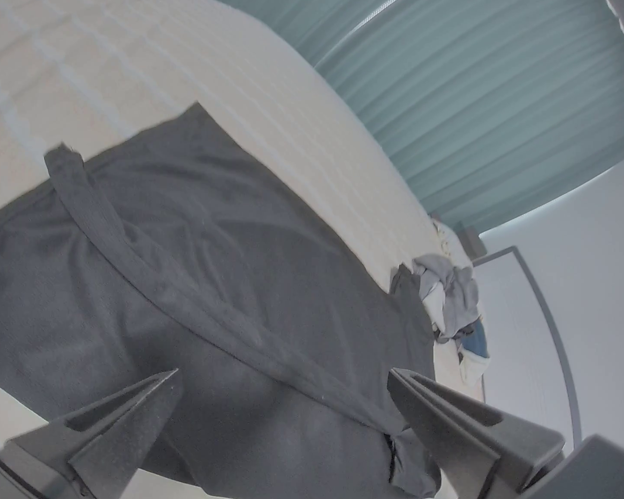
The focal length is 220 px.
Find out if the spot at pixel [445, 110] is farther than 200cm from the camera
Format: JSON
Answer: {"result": false}
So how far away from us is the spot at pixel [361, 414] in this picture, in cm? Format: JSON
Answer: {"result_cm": 19.5}
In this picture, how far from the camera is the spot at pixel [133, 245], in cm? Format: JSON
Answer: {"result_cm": 11.5}
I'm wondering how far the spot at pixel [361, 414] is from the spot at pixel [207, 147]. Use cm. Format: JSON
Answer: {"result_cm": 31.5}
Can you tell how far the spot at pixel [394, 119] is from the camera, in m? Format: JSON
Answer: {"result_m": 1.327}
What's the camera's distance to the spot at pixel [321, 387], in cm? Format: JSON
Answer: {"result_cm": 17.3}
